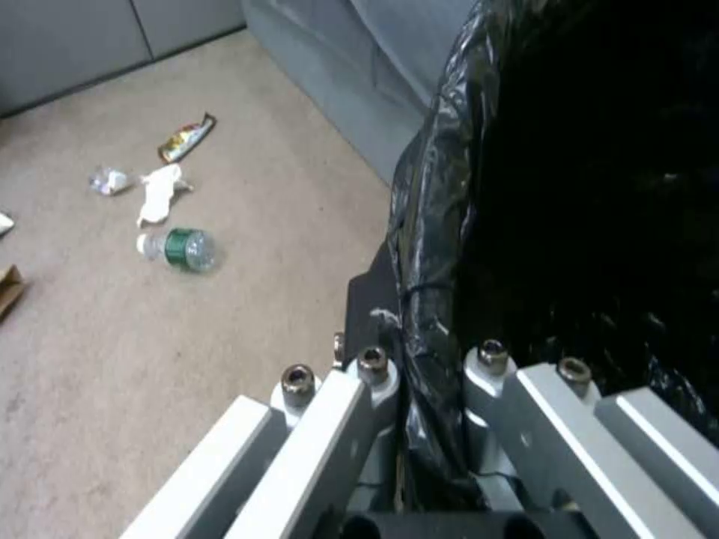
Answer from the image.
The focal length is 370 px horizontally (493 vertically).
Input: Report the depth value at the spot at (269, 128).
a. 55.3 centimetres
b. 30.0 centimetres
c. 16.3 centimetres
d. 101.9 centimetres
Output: d
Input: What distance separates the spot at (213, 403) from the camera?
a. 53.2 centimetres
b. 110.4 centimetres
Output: a
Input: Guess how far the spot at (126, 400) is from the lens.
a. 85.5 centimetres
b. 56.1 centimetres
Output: b
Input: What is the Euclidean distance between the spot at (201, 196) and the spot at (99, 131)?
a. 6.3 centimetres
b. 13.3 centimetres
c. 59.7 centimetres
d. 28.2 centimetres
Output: c
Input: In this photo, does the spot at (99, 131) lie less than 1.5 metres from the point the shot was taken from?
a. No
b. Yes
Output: b
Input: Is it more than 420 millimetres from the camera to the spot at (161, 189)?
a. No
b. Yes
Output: b
